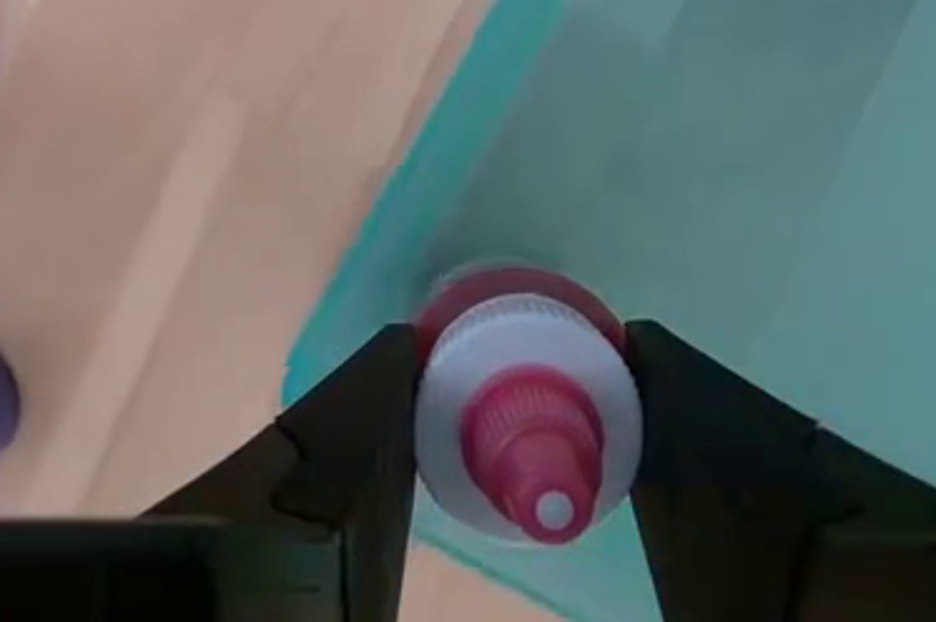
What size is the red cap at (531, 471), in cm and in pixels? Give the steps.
True size ~ 1.7 cm
Endpoints: (531, 364), (531, 537)
Apparent size = 537 - 364 = 173 px
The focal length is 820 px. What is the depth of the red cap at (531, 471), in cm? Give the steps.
Depth = focal length * true size / apparent size = 820 * 1.7 / 173 = 8.1 cm
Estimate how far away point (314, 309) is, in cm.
19.6
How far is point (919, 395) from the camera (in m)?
0.189
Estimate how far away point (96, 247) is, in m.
0.198
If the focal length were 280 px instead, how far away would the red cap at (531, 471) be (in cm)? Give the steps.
Depth = focal length * true size / apparent size = 280 * 1.7 / 173 = 2.8 cm
